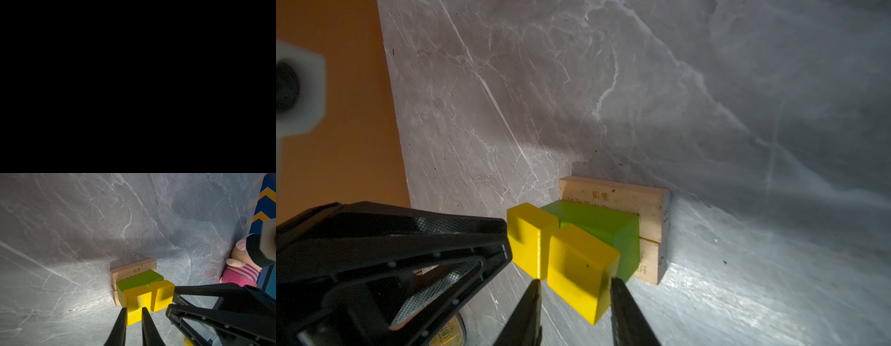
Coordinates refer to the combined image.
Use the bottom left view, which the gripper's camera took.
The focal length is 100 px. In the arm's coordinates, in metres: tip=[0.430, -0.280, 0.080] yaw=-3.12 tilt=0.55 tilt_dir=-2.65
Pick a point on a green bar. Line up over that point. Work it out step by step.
Green bar: at (137, 280)
Where the gripper would land: (131, 310)
Error right in the image ≈ 0.026 m
Error up in the image ≈ 0.012 m
Image right, in the arm's axes = (cos(yaw), sin(yaw)) = (cos(-3.12), sin(-3.12)) = (-1.000, -0.022)
Image up, in the arm's axes = (-sin(yaw), cos(yaw)) = (0.022, -1.000)
Move = error right * image right + error up * image up = 0.026 * (-1.000, -0.022) + 0.012 * (0.022, -1.000) = (-0.026, -0.013) m
New position = tip + move = (0.430, -0.280) + (-0.026, -0.013) = (0.404, -0.293) m
Length of the move = sqrt((-0.026)^2 + (-0.013)^2) = 0.029 m
Lined up already (within 0.02 m)? 0.029 >= 0.02, so no
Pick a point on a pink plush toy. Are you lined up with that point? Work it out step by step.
Pink plush toy: at (241, 262)
Where the gripper would land: (131, 310)
Error right in the image ≈ 0.393 m
Error up in the image ≈ -0.009 m (measured in the arm's xy plane; from this camera angle, the point appears above the landing spot)
Image right, in the arm's axes = (cos(yaw), sin(yaw)) = (cos(-3.12), sin(-3.12)) = (-1.000, -0.022)
Image up, in the arm's axes = (-sin(yaw), cos(yaw)) = (0.022, -1.000)
Move = error right * image right + error up * image up = 0.393 * (-1.000, -0.022) + (-0.009) * (0.022, -1.000) = (-0.393, 0.000) m
New position = tip + move = (0.430, -0.280) + (-0.393, 0.000) = (0.037, -0.280) m
Length of the move = sqrt((-0.393)^2 + 0.000^2) = 0.393 m
Lined up (within 0.02 m)? 0.393 >= 0.02, so no
